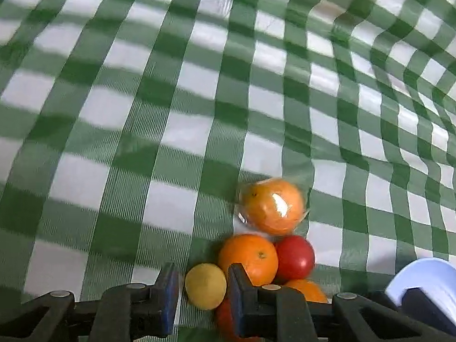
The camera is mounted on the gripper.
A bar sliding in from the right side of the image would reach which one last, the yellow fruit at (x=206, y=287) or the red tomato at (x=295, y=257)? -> the yellow fruit
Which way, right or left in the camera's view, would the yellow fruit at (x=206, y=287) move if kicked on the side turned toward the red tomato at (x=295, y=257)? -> left
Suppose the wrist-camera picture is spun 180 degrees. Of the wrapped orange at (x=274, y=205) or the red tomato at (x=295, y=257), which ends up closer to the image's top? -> the red tomato
